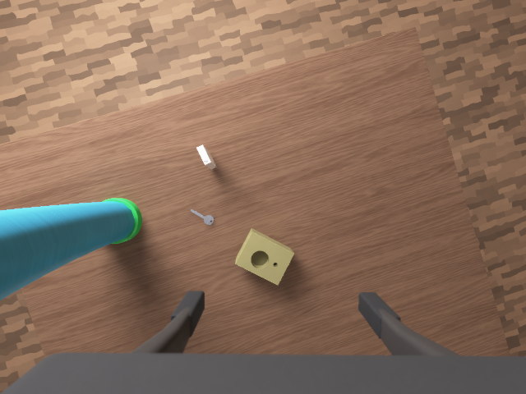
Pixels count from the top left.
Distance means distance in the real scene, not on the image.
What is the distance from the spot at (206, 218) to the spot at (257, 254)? approximately 128 millimetres
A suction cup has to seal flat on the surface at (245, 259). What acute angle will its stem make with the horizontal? approximately 90°
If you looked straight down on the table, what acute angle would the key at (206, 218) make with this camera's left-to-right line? approximately 30°
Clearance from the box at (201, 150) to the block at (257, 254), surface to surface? approximately 147 millimetres
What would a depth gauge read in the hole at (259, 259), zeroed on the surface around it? approximately 20 millimetres
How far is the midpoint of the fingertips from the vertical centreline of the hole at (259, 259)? approximately 68 millimetres
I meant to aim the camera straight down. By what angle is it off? approximately 4°
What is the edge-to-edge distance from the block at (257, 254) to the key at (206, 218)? approximately 77 millimetres
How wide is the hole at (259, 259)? approximately 35 millimetres
